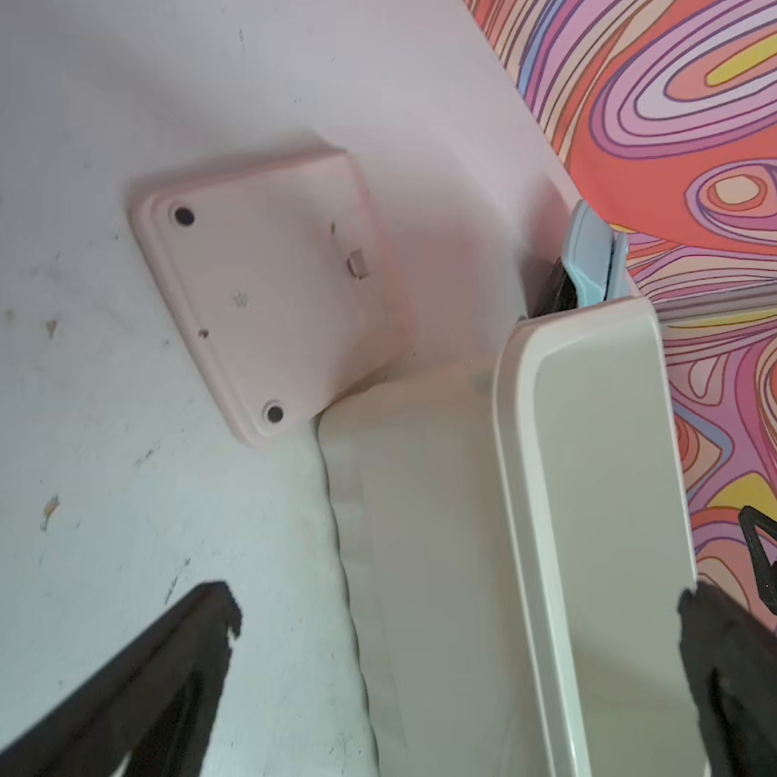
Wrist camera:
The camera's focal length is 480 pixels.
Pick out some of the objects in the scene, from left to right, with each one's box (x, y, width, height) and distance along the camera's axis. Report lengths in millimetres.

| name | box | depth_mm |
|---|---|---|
| pink square plastic object | [131, 151, 282, 296] | 258 |
| white plastic bin | [319, 299, 387, 478] | 171 |
| light blue plastic object | [561, 200, 67, 108] | 478 |

